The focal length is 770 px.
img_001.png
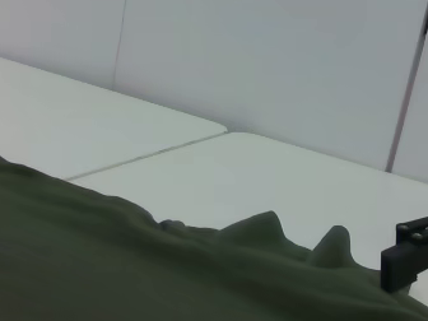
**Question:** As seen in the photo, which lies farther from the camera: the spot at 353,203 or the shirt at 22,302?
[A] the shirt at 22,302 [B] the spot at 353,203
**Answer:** [B] the spot at 353,203

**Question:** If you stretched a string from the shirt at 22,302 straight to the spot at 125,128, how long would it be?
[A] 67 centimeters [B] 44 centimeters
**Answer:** [B] 44 centimeters

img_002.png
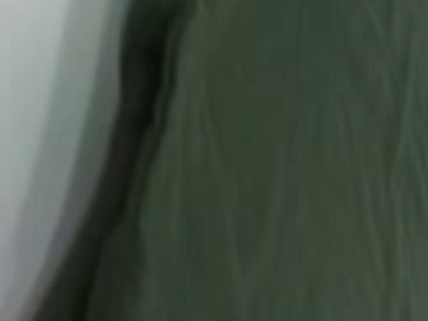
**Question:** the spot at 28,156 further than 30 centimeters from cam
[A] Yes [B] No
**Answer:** [B] No

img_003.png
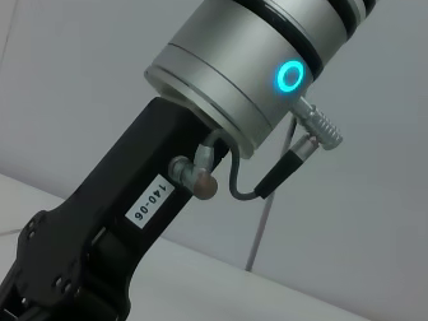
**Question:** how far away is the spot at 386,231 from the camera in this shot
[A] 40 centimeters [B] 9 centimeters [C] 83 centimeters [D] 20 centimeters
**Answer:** [C] 83 centimeters

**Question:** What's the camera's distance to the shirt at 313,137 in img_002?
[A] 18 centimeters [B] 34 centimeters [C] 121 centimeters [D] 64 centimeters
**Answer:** [B] 34 centimeters

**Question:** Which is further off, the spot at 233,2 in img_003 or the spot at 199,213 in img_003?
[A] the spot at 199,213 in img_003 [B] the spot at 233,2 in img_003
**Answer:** [A] the spot at 199,213 in img_003

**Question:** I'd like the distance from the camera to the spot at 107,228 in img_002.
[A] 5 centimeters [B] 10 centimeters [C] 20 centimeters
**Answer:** [C] 20 centimeters

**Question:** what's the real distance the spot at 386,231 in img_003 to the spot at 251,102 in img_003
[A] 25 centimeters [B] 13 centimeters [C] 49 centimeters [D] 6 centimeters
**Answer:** [C] 49 centimeters

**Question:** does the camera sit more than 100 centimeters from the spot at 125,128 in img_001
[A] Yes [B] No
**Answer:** [B] No

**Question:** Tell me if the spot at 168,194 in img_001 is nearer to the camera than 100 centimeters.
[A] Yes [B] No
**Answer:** [A] Yes

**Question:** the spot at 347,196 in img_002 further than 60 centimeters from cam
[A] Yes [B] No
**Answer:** [B] No

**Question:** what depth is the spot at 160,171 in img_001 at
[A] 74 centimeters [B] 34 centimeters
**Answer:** [A] 74 centimeters

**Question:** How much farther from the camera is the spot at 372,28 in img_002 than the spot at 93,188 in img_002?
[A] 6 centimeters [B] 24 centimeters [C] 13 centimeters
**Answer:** [B] 24 centimeters

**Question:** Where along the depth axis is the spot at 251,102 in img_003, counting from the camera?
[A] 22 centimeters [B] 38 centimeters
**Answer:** [B] 38 centimeters

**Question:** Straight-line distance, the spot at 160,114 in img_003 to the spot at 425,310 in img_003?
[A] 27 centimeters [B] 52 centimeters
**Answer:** [B] 52 centimeters

